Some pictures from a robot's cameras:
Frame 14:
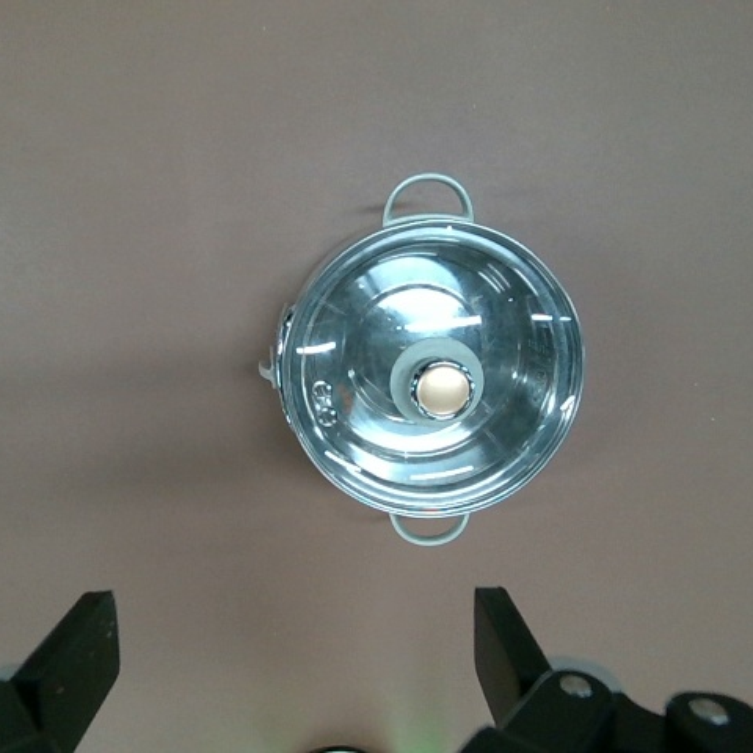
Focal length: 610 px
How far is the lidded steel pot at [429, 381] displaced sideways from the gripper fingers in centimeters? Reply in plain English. Close to 8.0 cm right.
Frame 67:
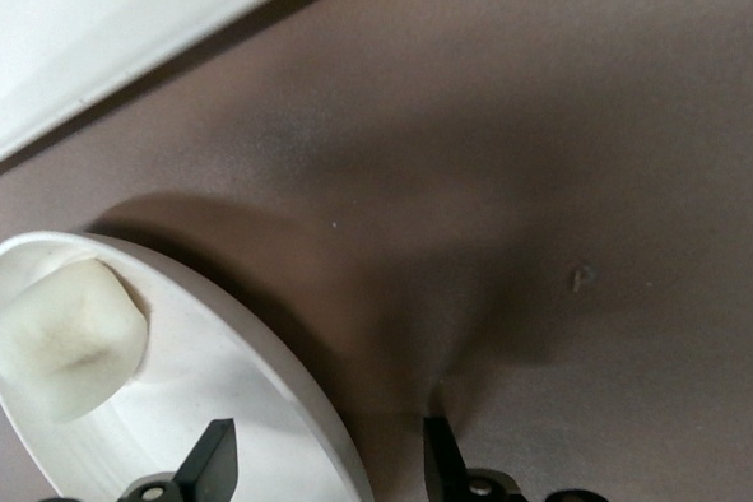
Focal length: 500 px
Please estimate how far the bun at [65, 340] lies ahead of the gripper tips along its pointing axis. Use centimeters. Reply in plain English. Around 2.4 cm to go.
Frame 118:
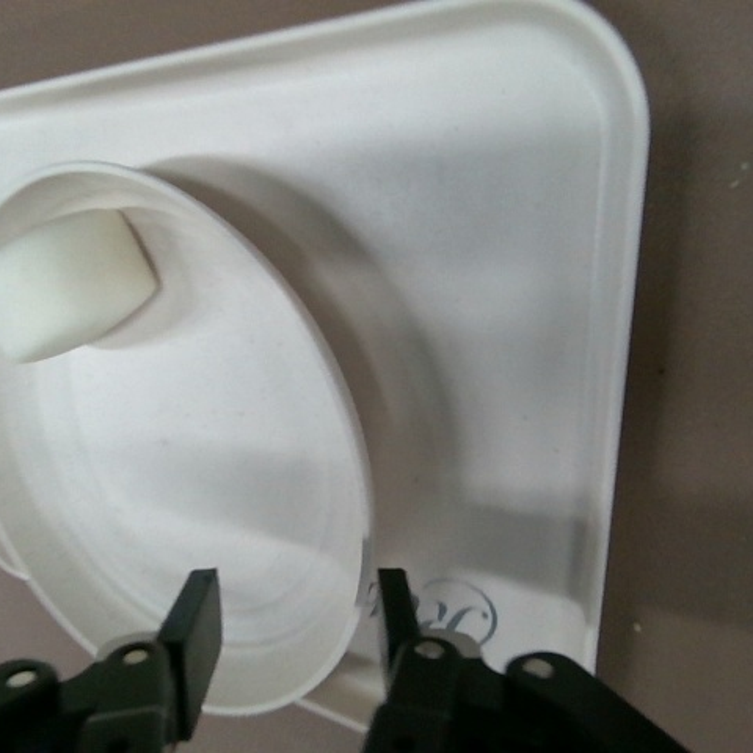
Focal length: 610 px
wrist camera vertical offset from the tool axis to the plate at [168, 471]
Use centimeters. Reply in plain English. Around 1.3 cm up, I think.
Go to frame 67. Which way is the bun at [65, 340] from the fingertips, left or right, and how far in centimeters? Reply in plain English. 10.0 cm left to line up with the bun at [65, 340].
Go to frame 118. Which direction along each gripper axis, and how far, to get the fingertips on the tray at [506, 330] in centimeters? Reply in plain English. Move the gripper 5.5 cm right, 7.3 cm up and 0.3 cm forward.
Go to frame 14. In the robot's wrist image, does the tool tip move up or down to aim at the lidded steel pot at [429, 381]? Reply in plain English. Up in the wrist-cam view.
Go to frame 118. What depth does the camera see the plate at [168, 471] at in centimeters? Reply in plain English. It's about 24.6 cm away.
